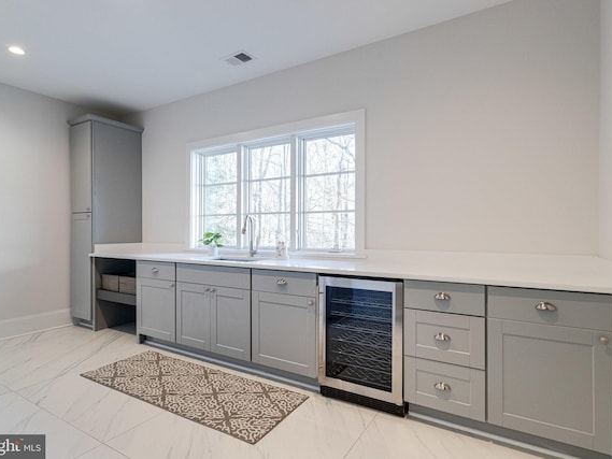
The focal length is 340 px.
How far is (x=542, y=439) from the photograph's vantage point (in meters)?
1.67

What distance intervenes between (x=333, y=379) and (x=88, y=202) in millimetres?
3374

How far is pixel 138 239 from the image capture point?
431 centimetres

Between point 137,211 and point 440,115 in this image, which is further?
point 137,211

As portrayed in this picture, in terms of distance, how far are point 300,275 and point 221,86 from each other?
2394 millimetres

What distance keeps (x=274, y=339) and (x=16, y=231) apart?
316cm

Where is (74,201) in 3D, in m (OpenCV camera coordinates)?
(-2.71, -0.33, 4.01)

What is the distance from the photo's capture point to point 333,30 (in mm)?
2585

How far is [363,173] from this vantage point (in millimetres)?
2763

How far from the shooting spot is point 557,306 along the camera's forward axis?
1.57 meters

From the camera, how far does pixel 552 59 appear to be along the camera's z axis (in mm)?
2075

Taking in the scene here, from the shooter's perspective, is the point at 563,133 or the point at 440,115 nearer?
the point at 563,133

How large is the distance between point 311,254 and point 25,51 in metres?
3.03

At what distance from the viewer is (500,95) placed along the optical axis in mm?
2238

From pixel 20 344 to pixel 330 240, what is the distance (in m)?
3.21

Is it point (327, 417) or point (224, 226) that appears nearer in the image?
point (327, 417)

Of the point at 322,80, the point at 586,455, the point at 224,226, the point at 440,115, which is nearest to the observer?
the point at 586,455

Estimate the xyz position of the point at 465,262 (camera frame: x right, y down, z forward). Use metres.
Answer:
(1.12, 0.23, 2.31)

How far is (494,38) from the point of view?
2.26m

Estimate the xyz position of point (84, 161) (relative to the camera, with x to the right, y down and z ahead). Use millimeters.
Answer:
(-2531, -776, 3914)

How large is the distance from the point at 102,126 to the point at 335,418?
3937 millimetres

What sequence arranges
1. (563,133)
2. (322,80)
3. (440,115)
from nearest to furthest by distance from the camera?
1. (563,133)
2. (440,115)
3. (322,80)

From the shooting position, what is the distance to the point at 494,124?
226 cm
